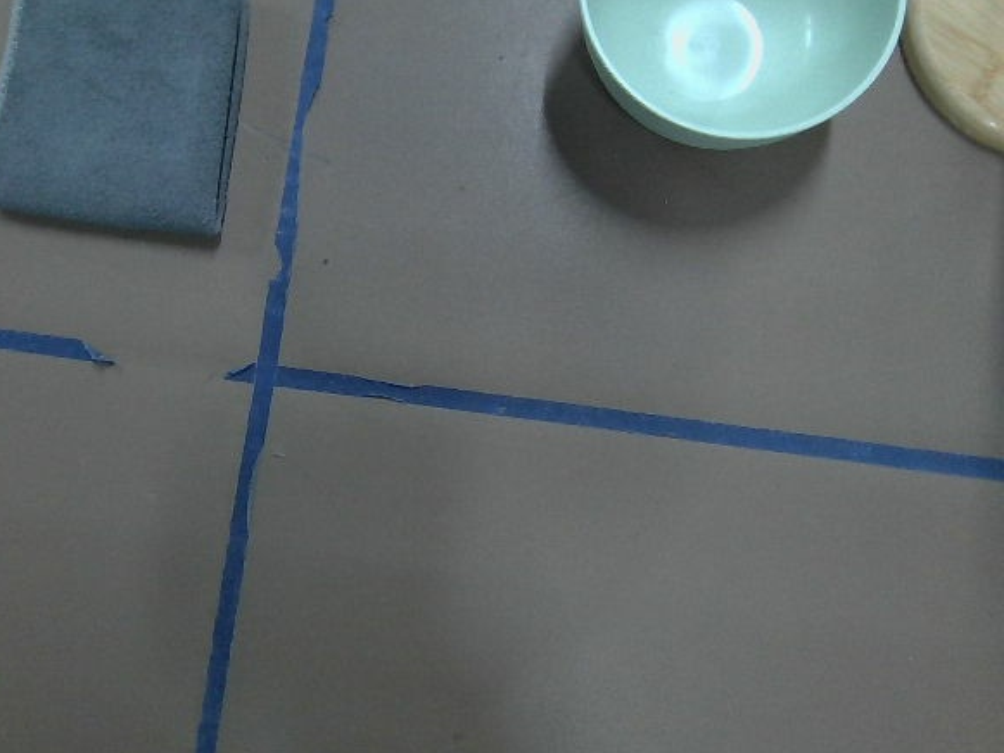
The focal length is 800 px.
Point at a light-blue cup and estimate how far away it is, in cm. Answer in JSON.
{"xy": [718, 64], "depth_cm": 38.0}
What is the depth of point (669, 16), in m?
0.382
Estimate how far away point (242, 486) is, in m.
0.378
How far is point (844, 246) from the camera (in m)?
0.377
